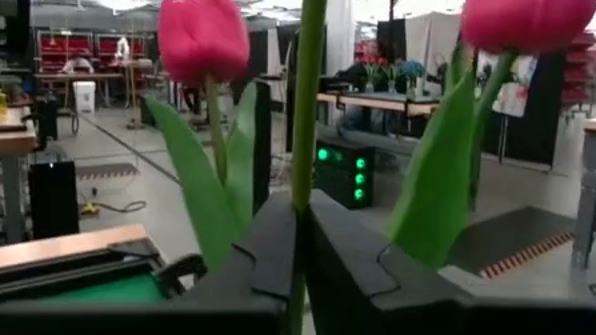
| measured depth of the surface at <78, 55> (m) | 5.215 |
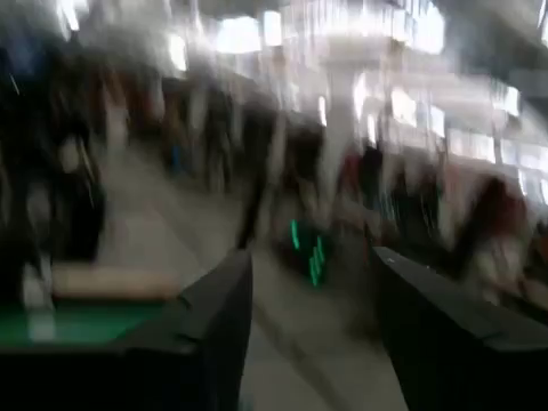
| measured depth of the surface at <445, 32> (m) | 3.630 |
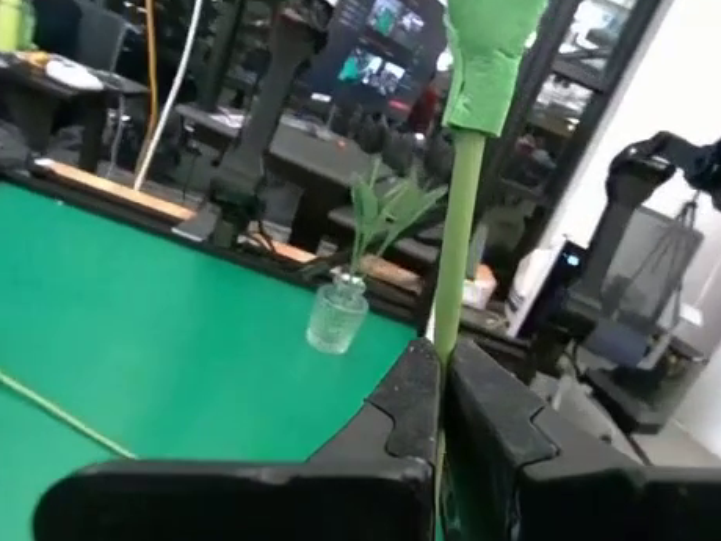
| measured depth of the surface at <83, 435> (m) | 0.443 |
